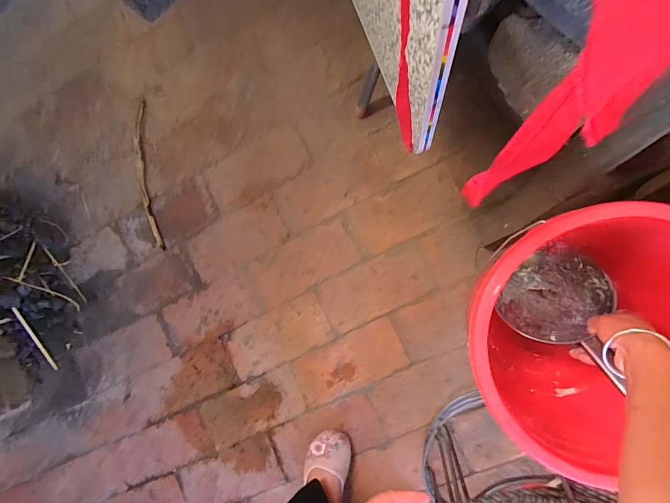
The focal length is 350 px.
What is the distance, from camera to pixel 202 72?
0.811 m

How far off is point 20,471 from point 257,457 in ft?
2.207

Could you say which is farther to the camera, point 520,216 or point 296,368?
point 296,368

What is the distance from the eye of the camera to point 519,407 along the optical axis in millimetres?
559

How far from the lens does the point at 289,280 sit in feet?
2.533

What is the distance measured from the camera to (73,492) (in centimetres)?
86.7

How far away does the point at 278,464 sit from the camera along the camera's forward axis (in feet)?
2.508

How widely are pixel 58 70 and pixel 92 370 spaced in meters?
0.723

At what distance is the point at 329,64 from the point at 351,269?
44.2 centimetres

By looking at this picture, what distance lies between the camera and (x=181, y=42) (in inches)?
32.27

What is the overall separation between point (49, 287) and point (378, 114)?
859 millimetres

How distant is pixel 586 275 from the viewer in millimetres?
520

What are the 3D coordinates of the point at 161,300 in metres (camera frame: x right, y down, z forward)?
(-0.402, 0.115, 0.826)

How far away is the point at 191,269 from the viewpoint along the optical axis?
2.647ft

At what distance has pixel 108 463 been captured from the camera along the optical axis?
824 mm

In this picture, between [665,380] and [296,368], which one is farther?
[296,368]

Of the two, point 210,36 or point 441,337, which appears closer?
point 441,337

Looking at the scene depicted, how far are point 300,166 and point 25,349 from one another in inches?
32.09

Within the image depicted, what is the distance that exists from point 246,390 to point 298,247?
13.55 inches

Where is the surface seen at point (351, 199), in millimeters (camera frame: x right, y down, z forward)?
(36, -109, 756)

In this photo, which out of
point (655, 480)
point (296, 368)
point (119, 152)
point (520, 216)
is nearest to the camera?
point (655, 480)

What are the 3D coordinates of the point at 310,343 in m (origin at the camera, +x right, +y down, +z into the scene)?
(-0.052, 0.201, 0.759)

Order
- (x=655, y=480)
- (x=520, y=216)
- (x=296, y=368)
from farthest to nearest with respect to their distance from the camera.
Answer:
(x=296, y=368) > (x=520, y=216) > (x=655, y=480)
